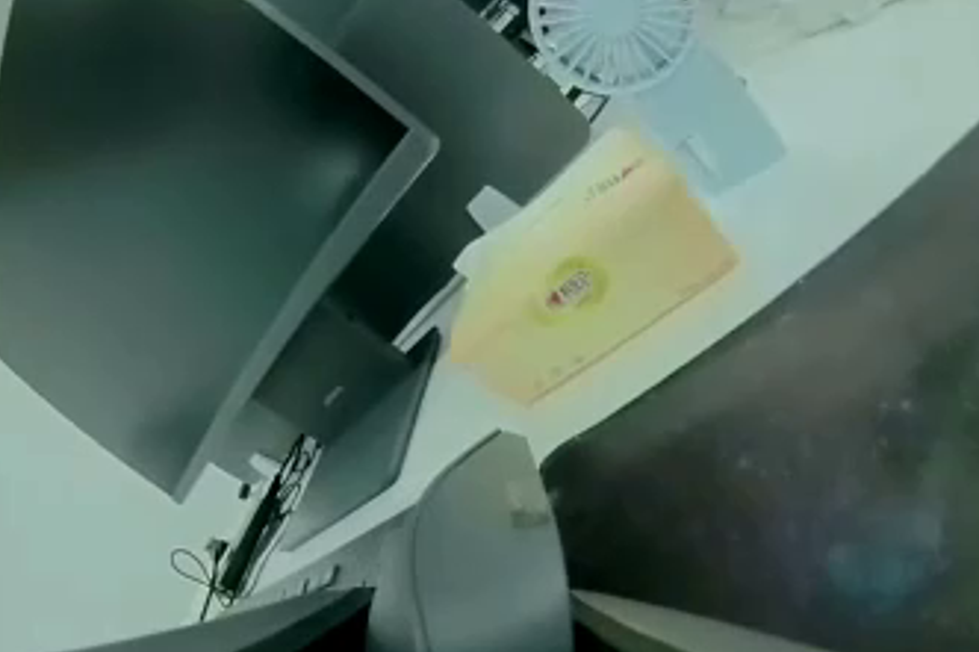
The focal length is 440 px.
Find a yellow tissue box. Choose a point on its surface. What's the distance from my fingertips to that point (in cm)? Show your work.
Where the fingertips would meet: pixel (428, 585), depth ≈ 10.7 cm
Yellow tissue box: pixel (617, 243), depth ≈ 15.7 cm
Ahead = object depth − fingertip depth = 15.7 − 10.7 = 5.0 cm
Right of the fingertips ≈ 6.7 cm
Down from the fingertips ≈ -10.3 cm
Straight-line distance = √(ahead² + right² + down²) = √(5.0² + 6.7² + (-10.3)²) = 13.3 cm
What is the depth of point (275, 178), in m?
0.232
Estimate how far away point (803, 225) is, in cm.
13.5
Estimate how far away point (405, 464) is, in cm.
30.4
